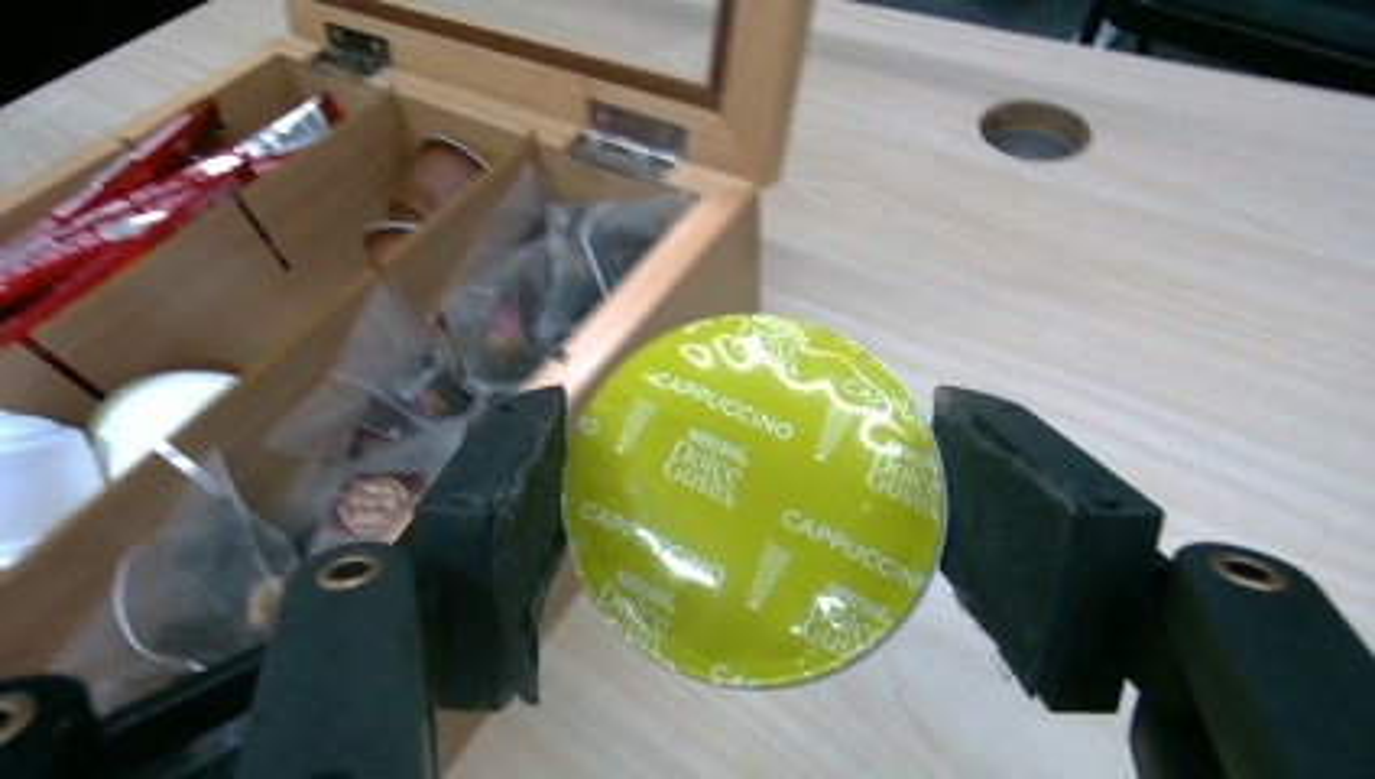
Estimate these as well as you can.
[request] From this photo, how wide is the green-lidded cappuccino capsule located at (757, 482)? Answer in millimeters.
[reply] approximately 45 mm
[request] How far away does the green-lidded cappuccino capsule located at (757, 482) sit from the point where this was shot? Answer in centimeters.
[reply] approximately 8 cm
